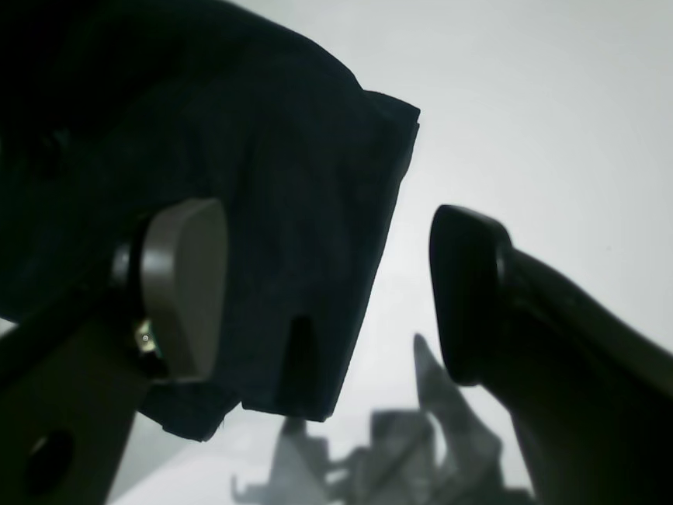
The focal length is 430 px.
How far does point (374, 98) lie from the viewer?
1.029 feet

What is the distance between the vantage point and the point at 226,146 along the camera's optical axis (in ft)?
0.90

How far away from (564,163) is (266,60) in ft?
0.75

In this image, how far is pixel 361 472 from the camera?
27.9 centimetres

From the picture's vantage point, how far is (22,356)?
6.0 cm

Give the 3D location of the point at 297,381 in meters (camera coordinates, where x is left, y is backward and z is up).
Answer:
(0.027, -0.289, -0.087)

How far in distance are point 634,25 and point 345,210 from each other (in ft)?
0.84

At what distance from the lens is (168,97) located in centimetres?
30.4

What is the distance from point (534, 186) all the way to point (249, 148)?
19.7 centimetres

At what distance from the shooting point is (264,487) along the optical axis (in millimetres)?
279

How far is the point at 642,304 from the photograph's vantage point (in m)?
0.29

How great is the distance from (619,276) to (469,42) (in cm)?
19.7

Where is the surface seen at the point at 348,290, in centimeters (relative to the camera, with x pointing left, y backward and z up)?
(-0.8, -29.3, -2.6)

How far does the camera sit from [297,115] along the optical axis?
0.978 ft

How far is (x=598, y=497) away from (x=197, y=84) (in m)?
0.33

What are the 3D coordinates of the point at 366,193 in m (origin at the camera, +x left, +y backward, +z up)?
(-0.021, -0.299, 0.042)

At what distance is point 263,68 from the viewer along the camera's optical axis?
1.043 ft

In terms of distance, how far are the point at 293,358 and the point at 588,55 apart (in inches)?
12.01
